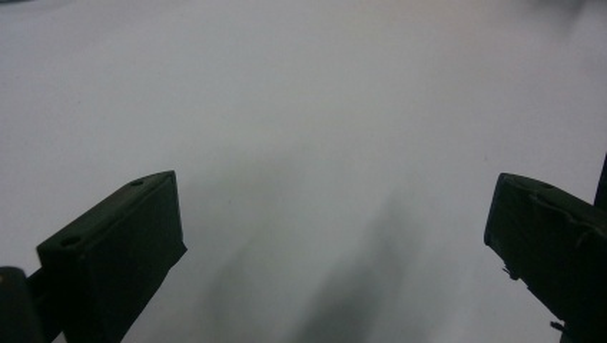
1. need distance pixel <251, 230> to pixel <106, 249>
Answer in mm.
73 mm.
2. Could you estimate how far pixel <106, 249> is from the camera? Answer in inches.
2.4 in.
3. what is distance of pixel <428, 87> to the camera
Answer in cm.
19.8 cm.
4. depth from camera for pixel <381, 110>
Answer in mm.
181 mm.
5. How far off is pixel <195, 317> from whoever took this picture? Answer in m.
0.112 m.
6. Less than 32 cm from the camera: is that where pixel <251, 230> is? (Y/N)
Y.
